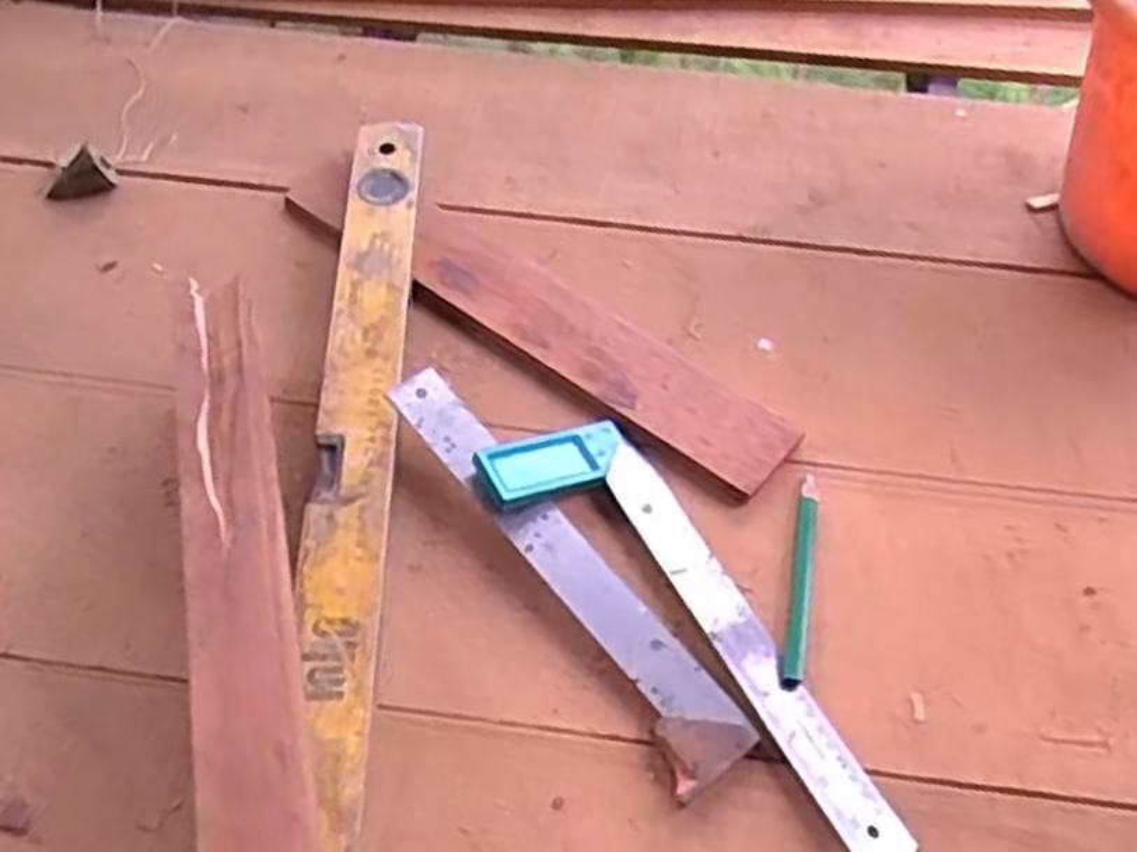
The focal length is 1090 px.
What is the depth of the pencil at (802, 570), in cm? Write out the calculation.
Opposite edges: (812, 478), (790, 691)
Real span parallel to the image plane: about 12.7 cm
Span in pixels = sqrt((812 - 790)^2 + (691 - 478)^2) = 214 px
Depth = focal length * real span / span in pixels = 1090 * 12.7 / 214 = 64.7 cm
